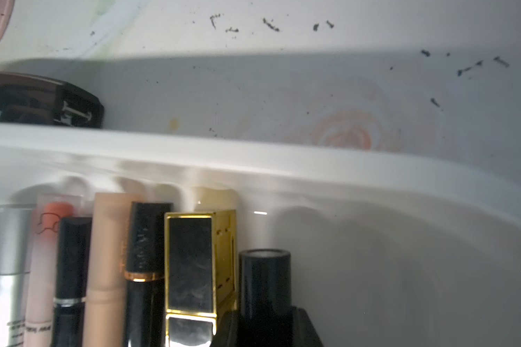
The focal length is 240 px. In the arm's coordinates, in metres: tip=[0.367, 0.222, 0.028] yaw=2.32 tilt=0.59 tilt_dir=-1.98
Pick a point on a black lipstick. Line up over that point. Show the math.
Black lipstick: at (264, 277)
Spot straight below the gripper: (260, 318)
Offset right in the picture ≈ 0.006 m
Offset up in the picture ≈ 0.021 m
Picture right, in the arm's axes = (cos(yaw), sin(yaw)) = (cos(2.32), sin(2.32)) = (-0.681, 0.732)
Picture up, in the arm's axes = (-sin(yaw), cos(yaw)) = (-0.732, -0.681)
Move = offset right × picture right + offset up × picture up = 0.006 × (-0.681, 0.732) + 0.021 × (-0.732, -0.681) = (-0.019, -0.010) m
New position = tip + move = (0.367, 0.222) + (-0.019, -0.010) = (0.348, 0.212) m
Distance to move = √((-0.019)² + (-0.010)²) = 0.021 m
Already lined up (within 0.02 m)? 0.021 ≥ 0.02, so no
